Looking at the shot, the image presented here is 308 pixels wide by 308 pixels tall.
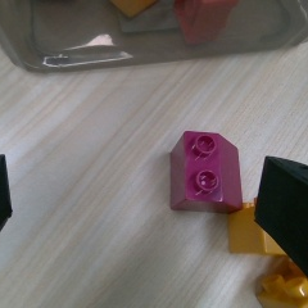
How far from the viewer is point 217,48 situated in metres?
0.18

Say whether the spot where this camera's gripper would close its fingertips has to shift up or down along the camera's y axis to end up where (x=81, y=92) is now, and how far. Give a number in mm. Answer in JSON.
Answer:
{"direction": "up", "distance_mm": 44}

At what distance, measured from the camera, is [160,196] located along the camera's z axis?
0.15m

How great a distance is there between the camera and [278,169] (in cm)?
9.1

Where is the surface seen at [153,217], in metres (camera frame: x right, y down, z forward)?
(-0.001, 0.032, 0.144)

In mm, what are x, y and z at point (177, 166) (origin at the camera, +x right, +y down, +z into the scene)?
(11, 6, 138)

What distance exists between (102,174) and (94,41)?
8.7cm

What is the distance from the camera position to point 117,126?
158 millimetres

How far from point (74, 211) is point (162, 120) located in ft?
0.23

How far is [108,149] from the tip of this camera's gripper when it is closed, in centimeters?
4.3

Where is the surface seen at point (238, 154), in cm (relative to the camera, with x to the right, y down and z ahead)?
(4.2, 0.0, 15.1)

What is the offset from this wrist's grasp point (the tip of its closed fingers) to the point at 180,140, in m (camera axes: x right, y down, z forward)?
(0.021, -0.014, 0.022)

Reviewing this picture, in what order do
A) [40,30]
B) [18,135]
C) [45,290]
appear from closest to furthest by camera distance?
[45,290] < [18,135] < [40,30]

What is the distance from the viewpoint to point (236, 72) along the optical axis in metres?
0.18

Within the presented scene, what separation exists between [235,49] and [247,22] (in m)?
0.02

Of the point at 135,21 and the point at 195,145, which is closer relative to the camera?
the point at 195,145

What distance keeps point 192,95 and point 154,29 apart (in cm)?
5.2

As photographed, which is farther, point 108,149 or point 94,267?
point 108,149

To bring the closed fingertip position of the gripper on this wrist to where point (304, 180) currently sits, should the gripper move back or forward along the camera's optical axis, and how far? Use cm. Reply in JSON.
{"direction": "back", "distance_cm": 3.1}

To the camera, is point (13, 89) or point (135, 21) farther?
point (135, 21)

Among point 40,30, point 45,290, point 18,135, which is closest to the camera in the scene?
point 45,290

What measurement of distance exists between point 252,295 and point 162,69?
0.429 ft

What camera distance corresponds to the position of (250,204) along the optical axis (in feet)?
0.45

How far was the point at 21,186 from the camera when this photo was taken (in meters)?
0.14

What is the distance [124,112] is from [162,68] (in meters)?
0.04

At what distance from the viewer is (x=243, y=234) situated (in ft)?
0.43

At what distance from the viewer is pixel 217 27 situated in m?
0.17
